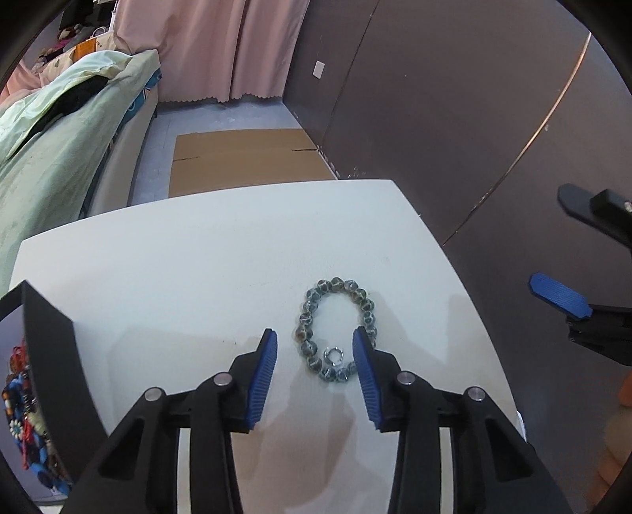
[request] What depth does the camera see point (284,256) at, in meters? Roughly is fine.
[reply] 0.18 meters.
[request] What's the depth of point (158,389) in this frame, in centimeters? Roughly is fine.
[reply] 6 centimeters.
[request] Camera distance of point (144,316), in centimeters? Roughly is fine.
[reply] 13 centimeters.
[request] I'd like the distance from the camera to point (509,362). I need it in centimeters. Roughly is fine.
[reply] 43 centimeters.
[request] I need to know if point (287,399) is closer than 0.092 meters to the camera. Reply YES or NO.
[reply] NO.
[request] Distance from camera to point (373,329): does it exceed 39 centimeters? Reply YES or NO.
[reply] NO.
